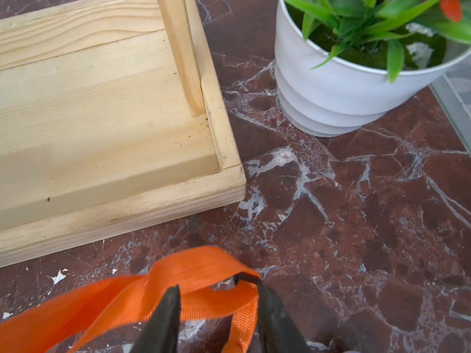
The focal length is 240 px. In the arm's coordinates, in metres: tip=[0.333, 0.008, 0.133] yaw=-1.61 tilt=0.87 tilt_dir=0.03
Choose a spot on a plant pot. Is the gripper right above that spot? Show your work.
Plant pot: pixel (327, 92)
Spot straight below the gripper: (229, 283)
Gap right in the picture ≈ 0.072 m
Gap up in the picture ≈ 0.117 m
Picture right, in the arm's axes = (cos(yaw), sin(yaw)) = (cos(-1.61), sin(-1.61)) = (-0.039, -0.999)
Picture up, in the arm's axes = (-sin(yaw), cos(yaw)) = (0.999, -0.039)
Move = gap right × picture right + gap up × picture up = 0.072 × (-0.039, -0.999) + 0.117 × (0.999, -0.039) = (0.114, -0.076) m
New position = tip + move = (0.333, 0.008) + (0.114, -0.076) = (0.447, -0.068) m
Distance to move = √(0.114² + (-0.076)²) = 0.137 m
Lined up (within 0.02 m)? 0.137 ≥ 0.02, so no
